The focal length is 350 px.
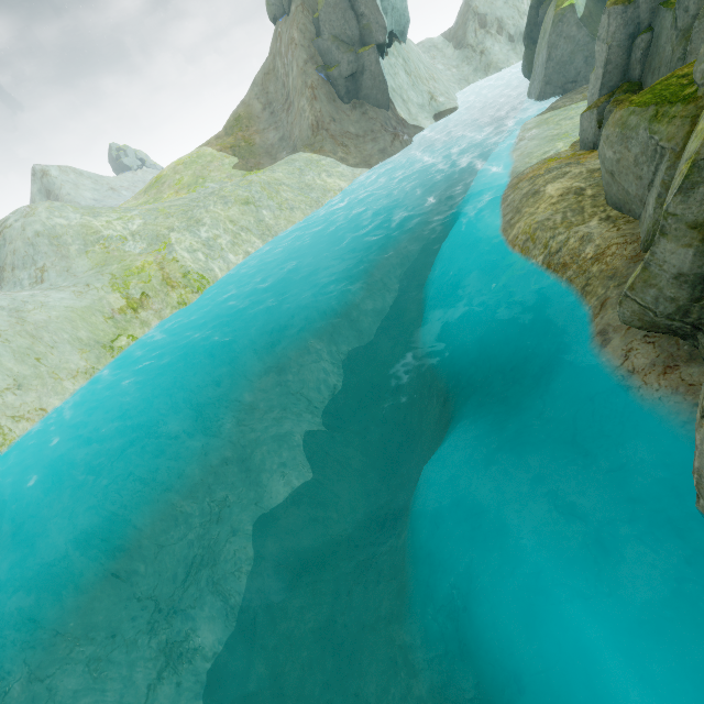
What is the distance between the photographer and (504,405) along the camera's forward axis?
10.5 metres

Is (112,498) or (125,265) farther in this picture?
(125,265)

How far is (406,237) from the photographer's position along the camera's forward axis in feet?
92.6

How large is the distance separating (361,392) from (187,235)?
51.6 ft

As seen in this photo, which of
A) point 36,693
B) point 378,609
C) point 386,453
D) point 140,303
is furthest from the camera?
point 140,303

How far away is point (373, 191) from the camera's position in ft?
98.2

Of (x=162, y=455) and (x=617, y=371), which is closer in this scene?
(x=617, y=371)

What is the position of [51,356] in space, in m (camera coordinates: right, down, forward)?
(-15.30, 0.25, 17.91)

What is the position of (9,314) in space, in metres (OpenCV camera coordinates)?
(-17.32, -1.92, 17.80)

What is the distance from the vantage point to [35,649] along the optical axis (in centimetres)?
1226

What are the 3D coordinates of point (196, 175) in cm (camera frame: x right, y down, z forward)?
(-1534, -1740, 3469)

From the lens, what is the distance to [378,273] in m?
26.2

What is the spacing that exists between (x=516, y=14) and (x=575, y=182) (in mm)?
59862

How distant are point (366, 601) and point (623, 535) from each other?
8374 mm

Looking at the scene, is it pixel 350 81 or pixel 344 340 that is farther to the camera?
pixel 350 81

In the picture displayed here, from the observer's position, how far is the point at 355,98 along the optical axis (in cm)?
3450

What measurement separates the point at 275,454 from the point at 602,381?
1341cm

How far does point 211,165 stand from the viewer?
3522cm

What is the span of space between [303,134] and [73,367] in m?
28.8

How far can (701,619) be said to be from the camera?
16.3 ft

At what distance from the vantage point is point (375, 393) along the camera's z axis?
21.6m

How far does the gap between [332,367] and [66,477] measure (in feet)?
44.8

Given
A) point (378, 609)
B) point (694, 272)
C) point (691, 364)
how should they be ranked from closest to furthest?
point (694, 272)
point (691, 364)
point (378, 609)
